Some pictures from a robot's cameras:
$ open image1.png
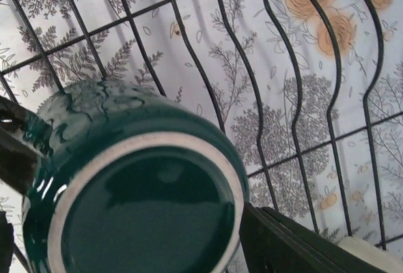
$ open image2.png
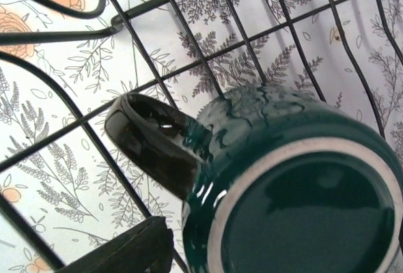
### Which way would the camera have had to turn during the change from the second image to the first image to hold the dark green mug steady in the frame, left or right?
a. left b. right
a

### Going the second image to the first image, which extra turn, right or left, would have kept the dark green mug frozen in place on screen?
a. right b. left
b

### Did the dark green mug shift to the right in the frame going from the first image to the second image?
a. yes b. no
a

